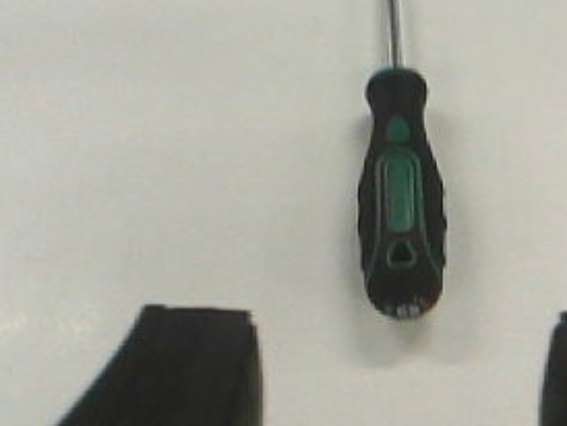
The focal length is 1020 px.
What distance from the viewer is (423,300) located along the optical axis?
1.172ft

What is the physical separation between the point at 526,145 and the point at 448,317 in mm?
80

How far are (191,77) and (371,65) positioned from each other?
0.076 meters

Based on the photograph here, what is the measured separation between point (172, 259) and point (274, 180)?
4.8 cm

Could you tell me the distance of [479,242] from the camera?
36.9 centimetres

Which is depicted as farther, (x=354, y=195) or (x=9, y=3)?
(x=9, y=3)

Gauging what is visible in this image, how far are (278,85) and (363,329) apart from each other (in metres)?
0.120

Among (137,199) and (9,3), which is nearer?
(137,199)

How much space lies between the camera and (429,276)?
36.1cm

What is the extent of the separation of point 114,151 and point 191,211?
0.046m

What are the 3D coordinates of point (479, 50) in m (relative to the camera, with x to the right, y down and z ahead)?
(0.082, -0.068, 0.423)

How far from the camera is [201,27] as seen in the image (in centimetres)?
45.5

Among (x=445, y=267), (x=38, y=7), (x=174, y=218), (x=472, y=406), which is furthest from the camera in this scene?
(x=38, y=7)

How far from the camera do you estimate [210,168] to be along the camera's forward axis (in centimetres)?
40.7

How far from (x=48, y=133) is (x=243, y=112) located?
0.258 ft

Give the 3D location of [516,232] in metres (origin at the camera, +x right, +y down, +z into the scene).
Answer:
(0.084, 0.008, 0.369)

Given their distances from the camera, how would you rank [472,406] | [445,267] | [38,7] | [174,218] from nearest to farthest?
1. [472,406]
2. [445,267]
3. [174,218]
4. [38,7]

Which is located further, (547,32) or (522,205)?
(547,32)

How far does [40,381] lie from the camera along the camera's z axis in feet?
1.201

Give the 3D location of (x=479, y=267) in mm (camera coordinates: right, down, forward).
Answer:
(69, 20, 364)

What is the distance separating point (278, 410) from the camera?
0.347 m

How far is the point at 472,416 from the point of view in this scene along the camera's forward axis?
33.3 cm

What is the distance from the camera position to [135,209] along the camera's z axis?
0.402m
